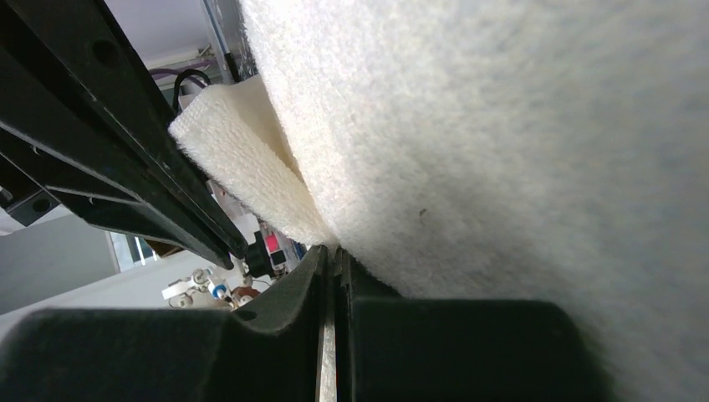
The extra depth of the point at (311, 123) over the point at (339, 35) is 2.9 cm.
The camera sees the point at (344, 193) at a depth of 10.4 cm.
The point at (189, 127) lies at a distance from the point at (344, 193) of about 6.4 cm.
How much farther the point at (110, 208) is than the point at (311, 266) from the camera: 5.1 cm.
